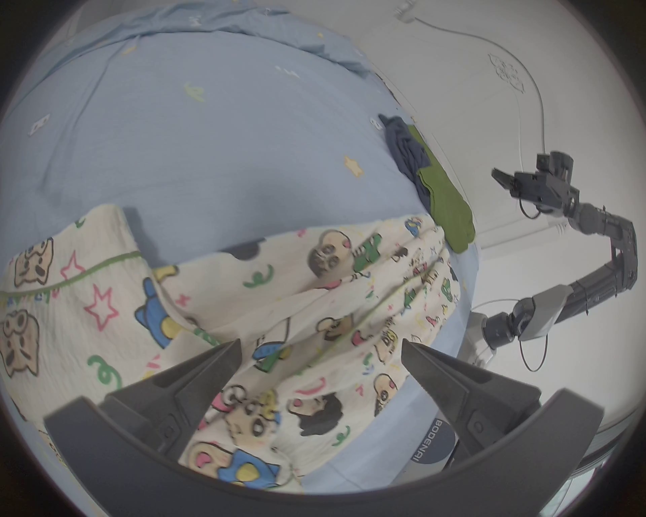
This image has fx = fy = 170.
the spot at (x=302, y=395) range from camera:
8 cm
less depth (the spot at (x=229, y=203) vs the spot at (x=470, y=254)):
The spot at (x=229, y=203)
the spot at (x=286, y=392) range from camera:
7 cm
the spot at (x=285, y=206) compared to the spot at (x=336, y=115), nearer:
The spot at (x=285, y=206)
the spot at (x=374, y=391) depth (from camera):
14 cm
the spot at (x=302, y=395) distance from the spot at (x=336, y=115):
37 cm
